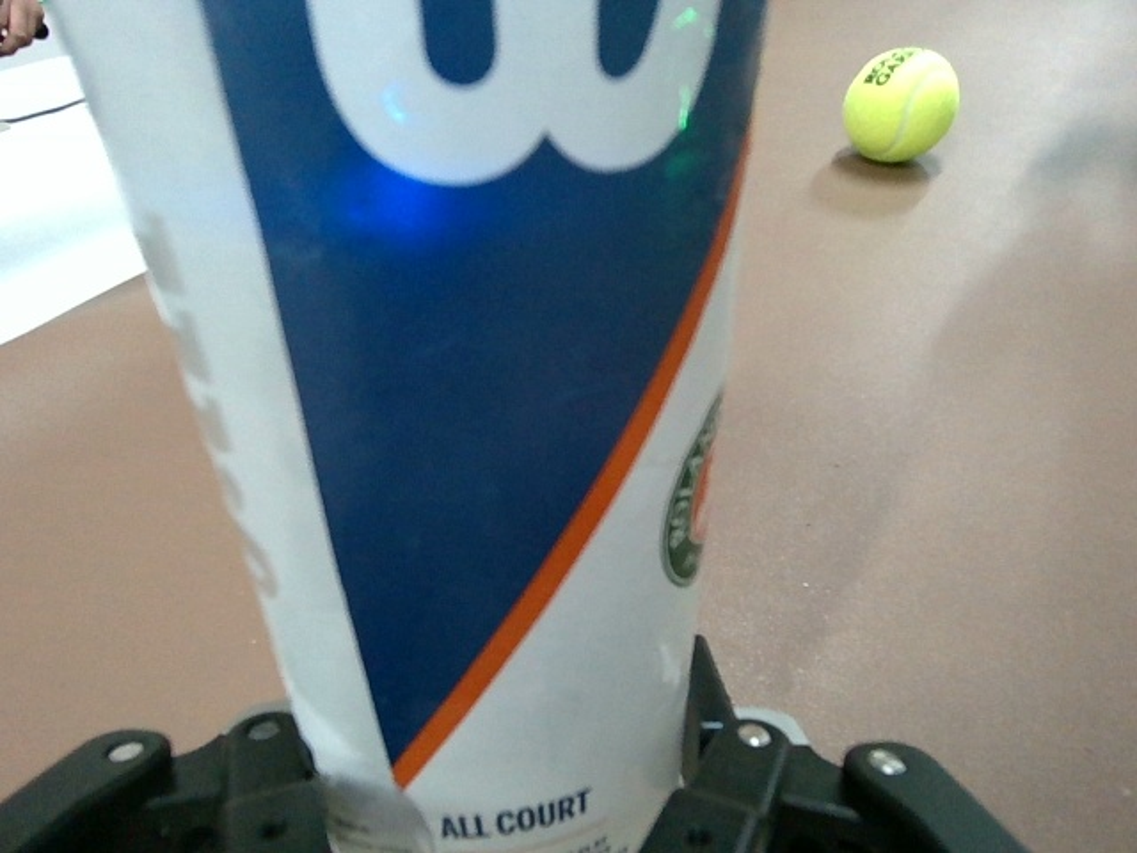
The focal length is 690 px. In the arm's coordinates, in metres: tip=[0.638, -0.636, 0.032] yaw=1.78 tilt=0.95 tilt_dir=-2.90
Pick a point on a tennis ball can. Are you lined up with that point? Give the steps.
Tennis ball can: at (436, 226)
Where the gripper would land if lowered vertically: (542, 753)
Offset right in the picture ~ 0.005 m (measured in the arm's xy plane; from this camera angle, the point appears left of the landing spot)
Offset up in the picture ~ -0.024 m (measured in the arm's xy plane; from this camera angle, the point appears above the landing spot)
Picture right, in the arm's axes = (cos(yaw), sin(yaw)) = (cos(1.78), sin(1.78)) = (-0.208, 0.978)
Picture up, in the arm's axes = (-sin(yaw), cos(yaw)) = (-0.978, -0.208)
Move = offset right * picture right + offset up * picture up = 0.005 * (-0.208, 0.978) + (-0.024) * (-0.978, -0.208) = (0.022, 0.010) m
Goal = tip + move = (0.638, -0.636) + (0.022, 0.010) = (0.660, -0.626) m
Distance to move = sqrt(0.022**2 + 0.010**2) = 0.024 m
Lined up (within 0.02 m)? 0.024 >= 0.02, so no
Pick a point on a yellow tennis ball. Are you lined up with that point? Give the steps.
Yellow tennis ball: at (901, 102)
Where the gripper would land if lowered vertically: (542, 753)
Offset right in the picture ~ 0.214 m
Offset up in the picture ~ 0.359 m
Picture right, in the arm's axes = (cos(yaw), sin(yaw)) = (cos(1.78), sin(1.78)) = (-0.208, 0.978)
Picture up, in the arm's axes = (-sin(yaw), cos(yaw)) = (-0.978, -0.208)
Move = offset right * picture right + offset up * picture up = 0.214 * (-0.208, 0.978) + 0.359 * (-0.978, -0.208) = (-0.396, 0.135) m
Goal = tip + move = (0.638, -0.636) + (-0.396, 0.135) = (0.242, -0.501) m
Distance to move = sqrt((-0.396)**2 + 0.135**2) = 0.418 m
Lined up (within 0.02 m)? 0.418 >= 0.02, so no
